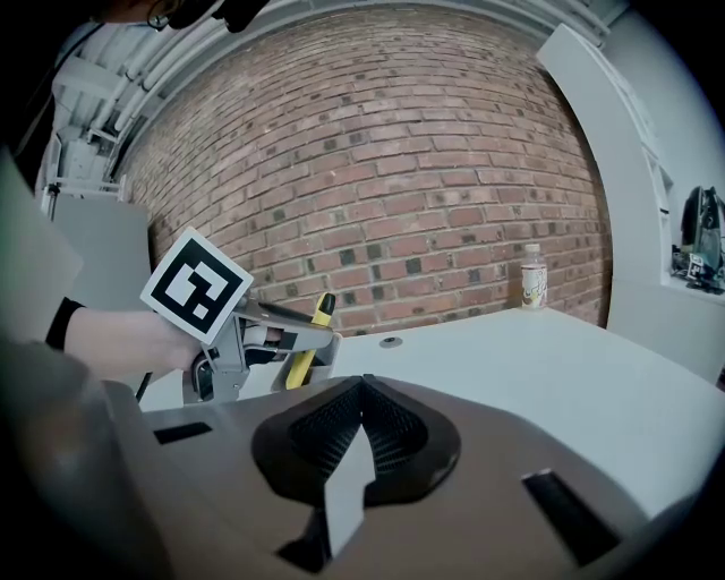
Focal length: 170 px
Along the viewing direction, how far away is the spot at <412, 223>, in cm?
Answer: 43.6 cm.
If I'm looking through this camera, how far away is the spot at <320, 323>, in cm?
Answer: 21.6 cm.
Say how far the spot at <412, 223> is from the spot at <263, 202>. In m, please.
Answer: 0.461 m.
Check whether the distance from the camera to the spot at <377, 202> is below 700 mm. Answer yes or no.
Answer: Yes.
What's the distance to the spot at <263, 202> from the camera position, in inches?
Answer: 18.0 in.
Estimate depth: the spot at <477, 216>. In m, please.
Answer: 0.413 m.
